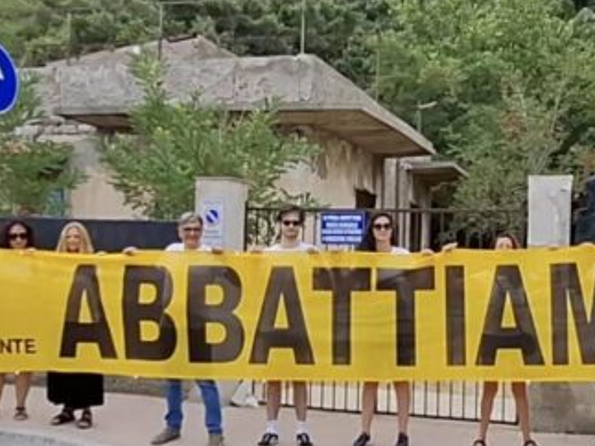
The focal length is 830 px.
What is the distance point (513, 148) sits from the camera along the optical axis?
1852 centimetres

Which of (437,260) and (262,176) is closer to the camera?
(437,260)

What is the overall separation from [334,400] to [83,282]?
250 cm

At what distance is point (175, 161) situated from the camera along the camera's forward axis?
1035 centimetres

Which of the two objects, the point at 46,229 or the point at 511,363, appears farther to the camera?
the point at 46,229

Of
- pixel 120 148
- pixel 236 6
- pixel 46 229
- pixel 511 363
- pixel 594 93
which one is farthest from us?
pixel 236 6

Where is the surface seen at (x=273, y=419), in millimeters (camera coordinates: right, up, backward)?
(-181, -1545, -6497)

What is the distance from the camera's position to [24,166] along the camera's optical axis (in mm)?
12027

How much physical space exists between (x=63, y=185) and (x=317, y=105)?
398 centimetres

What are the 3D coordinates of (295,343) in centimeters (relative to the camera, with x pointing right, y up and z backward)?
(-1, -96, -655)

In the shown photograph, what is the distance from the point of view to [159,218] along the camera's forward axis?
1066 cm

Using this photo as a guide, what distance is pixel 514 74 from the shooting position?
23.2m

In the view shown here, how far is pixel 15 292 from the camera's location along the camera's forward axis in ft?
23.6

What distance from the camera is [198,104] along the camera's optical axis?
37.7ft

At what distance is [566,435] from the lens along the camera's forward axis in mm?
6550

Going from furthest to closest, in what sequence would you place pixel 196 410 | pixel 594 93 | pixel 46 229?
pixel 594 93 > pixel 46 229 > pixel 196 410

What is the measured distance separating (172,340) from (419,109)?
62.9ft

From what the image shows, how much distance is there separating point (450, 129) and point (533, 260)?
1892 centimetres

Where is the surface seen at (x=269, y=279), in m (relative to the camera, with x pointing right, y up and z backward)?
(-0.21, -0.45, -6.66)

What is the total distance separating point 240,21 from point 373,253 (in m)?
31.5

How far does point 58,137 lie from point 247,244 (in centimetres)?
806

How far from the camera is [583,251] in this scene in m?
6.05

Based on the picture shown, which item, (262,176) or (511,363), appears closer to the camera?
(511,363)
